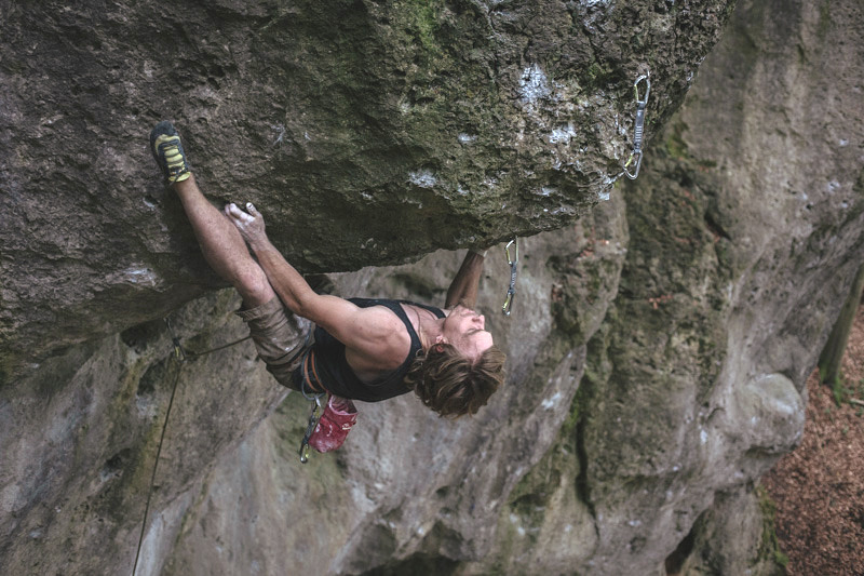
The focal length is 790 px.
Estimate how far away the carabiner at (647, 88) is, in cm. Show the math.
Opposite edges: (641, 74), (643, 107)
True size ≈ 13.3 cm
Apparent size = √((643 − 641)² + (107 − 74)²) = 33 px
Depth = focal length × true size ÷ apparent size = 790 × 13.3 ÷ 33 = 318.4 cm
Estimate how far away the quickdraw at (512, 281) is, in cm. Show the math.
Opposite edges: (512, 238), (509, 315)
True size ≈ 36.8 cm
Apparent size = √((512 − 509)² + (315 − 238)²) = 77 px
Depth = focal length × true size ÷ apparent size = 790 × 36.8 ÷ 77 = 377.6 cm
